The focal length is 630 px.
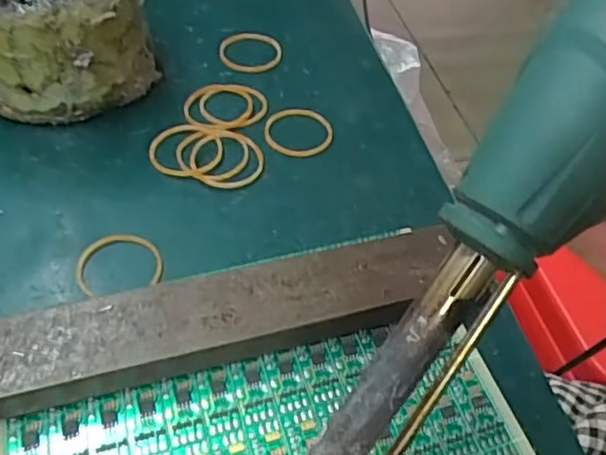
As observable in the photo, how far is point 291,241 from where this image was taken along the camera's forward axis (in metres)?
0.264

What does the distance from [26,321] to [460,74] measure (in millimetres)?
1665

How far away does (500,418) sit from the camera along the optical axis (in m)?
0.214

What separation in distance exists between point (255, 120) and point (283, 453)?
16.3 cm

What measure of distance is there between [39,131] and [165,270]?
0.103 meters

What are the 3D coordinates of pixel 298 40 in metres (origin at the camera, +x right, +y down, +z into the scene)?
(-0.002, -0.105, 0.358)

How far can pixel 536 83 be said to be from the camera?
0.491ft

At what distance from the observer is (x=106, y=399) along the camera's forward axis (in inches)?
8.46

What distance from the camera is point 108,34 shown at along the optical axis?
285 mm

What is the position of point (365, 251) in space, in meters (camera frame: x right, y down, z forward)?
(0.024, 0.009, 0.239)

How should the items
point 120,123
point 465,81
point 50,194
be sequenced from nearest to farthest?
point 50,194, point 120,123, point 465,81

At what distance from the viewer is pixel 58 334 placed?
0.212 metres

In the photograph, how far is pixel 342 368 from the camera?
8.87 inches

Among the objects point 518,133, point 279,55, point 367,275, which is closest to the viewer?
point 518,133

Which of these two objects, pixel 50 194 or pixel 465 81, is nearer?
pixel 50 194

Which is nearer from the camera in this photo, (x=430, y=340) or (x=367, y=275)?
(x=430, y=340)

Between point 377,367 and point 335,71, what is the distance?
22.1 cm

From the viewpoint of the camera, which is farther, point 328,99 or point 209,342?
point 328,99

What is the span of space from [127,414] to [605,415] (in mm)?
238

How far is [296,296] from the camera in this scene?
8.86 inches

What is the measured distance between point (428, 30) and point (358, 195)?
62.81 inches

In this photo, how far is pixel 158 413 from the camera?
214mm

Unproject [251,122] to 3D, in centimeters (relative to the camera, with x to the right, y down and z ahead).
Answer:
(-2.5, -5.1, 30.8)
